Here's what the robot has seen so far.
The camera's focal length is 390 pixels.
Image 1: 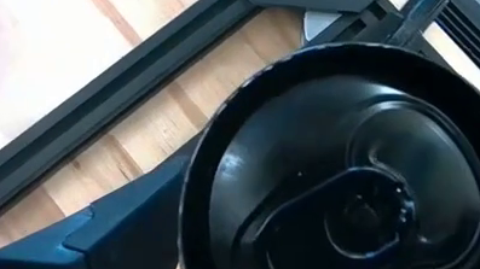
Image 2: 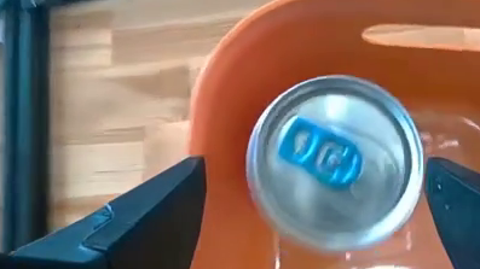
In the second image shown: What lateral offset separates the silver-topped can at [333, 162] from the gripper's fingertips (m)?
Right 0.005 meters

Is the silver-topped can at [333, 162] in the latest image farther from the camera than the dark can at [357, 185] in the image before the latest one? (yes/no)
Yes

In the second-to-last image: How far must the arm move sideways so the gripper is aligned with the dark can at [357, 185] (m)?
Right 0.004 meters

